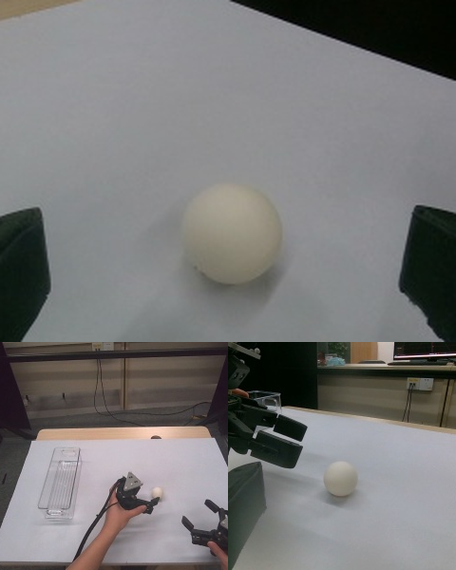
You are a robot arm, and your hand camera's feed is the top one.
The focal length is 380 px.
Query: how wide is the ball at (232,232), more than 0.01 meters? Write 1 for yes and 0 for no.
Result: 1
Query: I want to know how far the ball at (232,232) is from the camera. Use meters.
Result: Looks like 0.136 meters.
